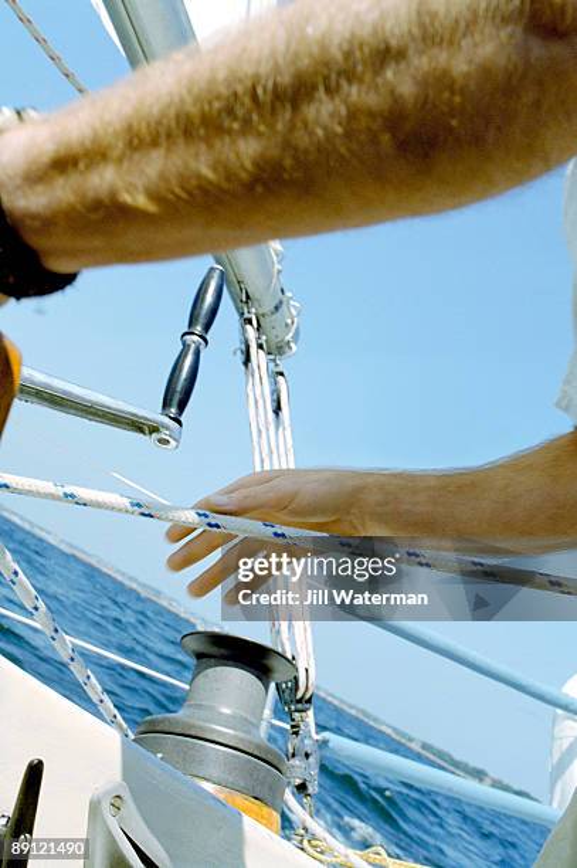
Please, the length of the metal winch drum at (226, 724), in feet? 0.6
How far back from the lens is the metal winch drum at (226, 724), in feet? 4.4
